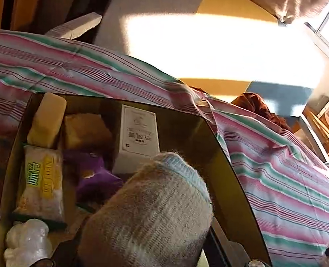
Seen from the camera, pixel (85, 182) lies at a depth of 22.6 centimetres.
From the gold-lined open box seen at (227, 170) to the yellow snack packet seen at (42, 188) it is 24.2 centimetres.
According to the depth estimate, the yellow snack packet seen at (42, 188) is 19.6 centimetres from the camera.
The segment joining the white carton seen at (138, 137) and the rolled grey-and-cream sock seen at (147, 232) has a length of 19.5 centimetres.
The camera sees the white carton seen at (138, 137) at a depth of 27.5 centimetres.
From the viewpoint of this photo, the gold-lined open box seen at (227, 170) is 30.8 centimetres away.
